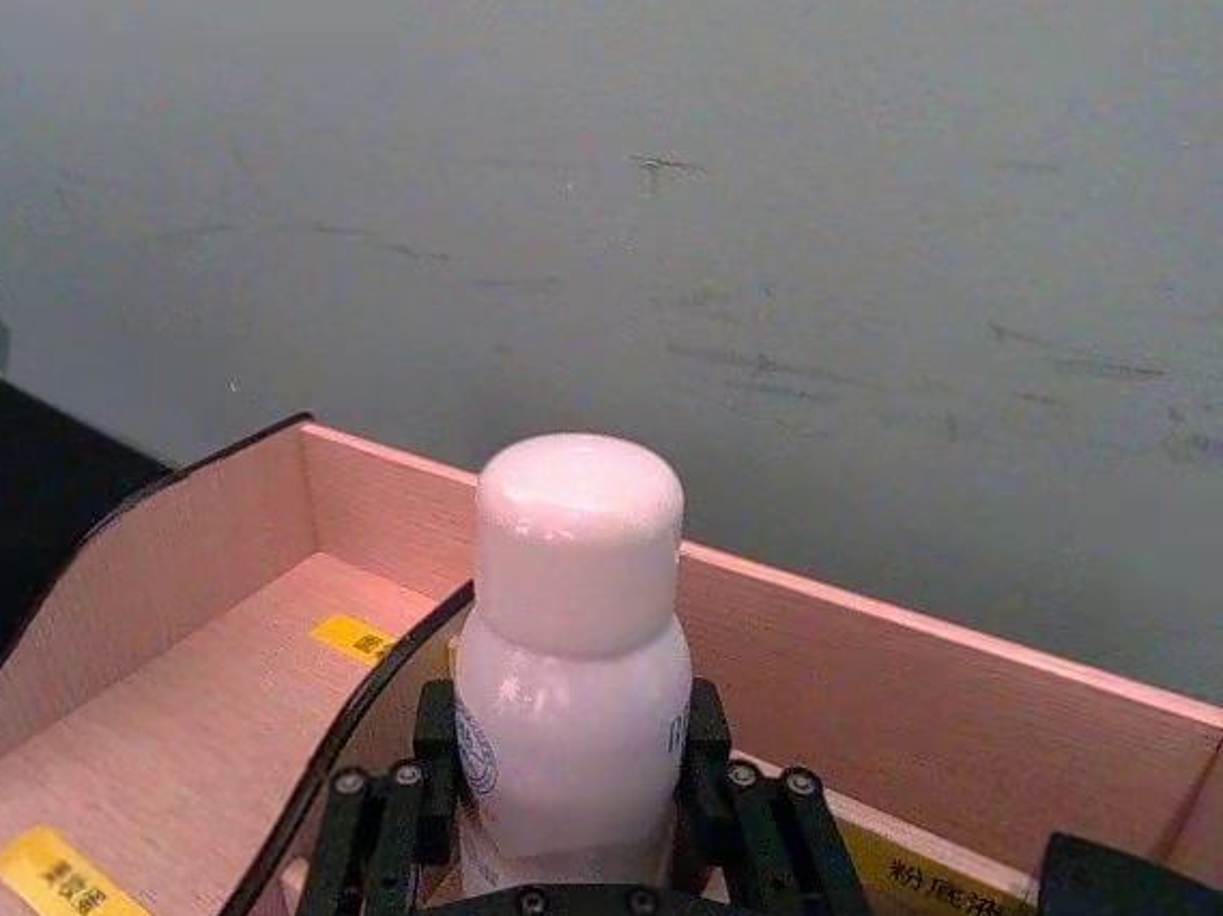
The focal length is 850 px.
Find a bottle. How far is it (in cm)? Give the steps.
Position in the image: (574, 674)
Opposite edges: (458, 665), (688, 665)
Apparent size = 688 - 458 = 230 px
True size ≈ 3.7 cm
Distance from the camera = focal length × true size / apparent size = 850 × 3.7 / 230 = 13.7 cm
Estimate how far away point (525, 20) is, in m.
0.28
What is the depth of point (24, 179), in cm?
54.5
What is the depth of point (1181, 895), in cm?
12.6
